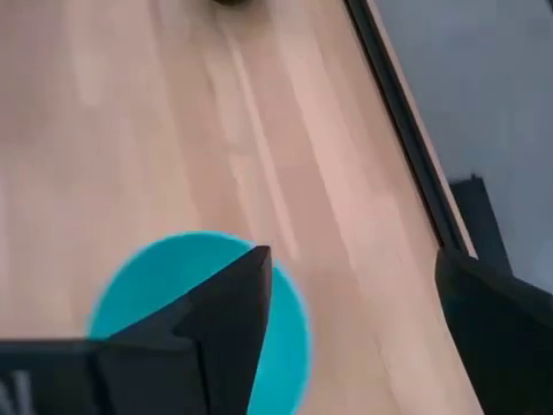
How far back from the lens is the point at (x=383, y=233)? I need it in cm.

40.2 cm.

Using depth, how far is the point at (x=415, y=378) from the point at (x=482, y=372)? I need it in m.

0.335 m.

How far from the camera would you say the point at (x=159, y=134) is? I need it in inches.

16.9 in.

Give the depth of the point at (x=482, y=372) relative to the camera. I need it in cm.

7.7 cm.

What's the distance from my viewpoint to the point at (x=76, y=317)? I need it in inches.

15.1 in.

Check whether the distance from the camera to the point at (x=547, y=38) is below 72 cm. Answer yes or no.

No.

